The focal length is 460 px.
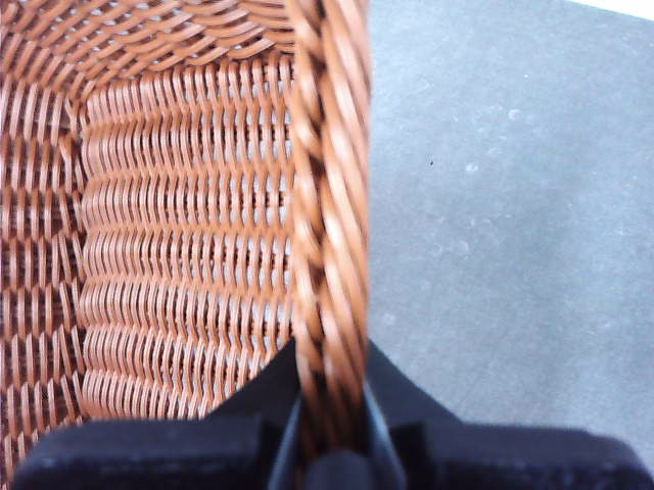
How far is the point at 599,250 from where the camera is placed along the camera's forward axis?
431 millimetres

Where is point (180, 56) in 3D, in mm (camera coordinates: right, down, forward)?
(-69, -83, 206)

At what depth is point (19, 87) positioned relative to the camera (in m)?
0.22

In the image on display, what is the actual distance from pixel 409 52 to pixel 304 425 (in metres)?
0.54

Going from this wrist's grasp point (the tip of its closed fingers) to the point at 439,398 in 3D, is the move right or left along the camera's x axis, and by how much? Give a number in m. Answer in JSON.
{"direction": "right", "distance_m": 0.088}

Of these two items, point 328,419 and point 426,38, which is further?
point 426,38

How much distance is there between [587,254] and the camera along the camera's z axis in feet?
1.41

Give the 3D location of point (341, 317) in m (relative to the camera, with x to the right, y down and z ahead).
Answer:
(0.001, 0.015, 0.090)

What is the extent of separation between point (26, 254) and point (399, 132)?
0.38m

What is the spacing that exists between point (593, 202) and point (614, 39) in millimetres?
224

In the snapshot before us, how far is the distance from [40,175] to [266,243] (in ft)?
0.42

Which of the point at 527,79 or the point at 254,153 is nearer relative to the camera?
the point at 254,153

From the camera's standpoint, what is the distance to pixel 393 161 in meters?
0.49

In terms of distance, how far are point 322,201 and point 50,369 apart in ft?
0.68

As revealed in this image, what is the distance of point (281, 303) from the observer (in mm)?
189

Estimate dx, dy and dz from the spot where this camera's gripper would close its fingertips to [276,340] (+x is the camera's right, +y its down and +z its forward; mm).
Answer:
(-24, 14, 54)

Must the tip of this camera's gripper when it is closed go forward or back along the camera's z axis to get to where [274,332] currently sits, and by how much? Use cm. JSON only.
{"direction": "forward", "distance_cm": 5.5}

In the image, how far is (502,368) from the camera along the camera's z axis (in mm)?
394

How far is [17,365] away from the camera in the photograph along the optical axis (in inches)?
8.66

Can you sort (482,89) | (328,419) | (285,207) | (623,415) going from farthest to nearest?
(482,89) → (623,415) → (285,207) → (328,419)

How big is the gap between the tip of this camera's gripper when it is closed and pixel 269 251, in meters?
0.07

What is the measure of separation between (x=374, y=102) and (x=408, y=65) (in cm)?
6.6

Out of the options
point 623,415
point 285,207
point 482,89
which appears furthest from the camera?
point 482,89

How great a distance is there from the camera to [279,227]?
19.2 cm

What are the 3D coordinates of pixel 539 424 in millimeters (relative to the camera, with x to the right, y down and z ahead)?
(165, 147, 375)

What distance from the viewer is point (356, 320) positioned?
0.300ft

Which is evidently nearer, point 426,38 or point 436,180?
point 436,180
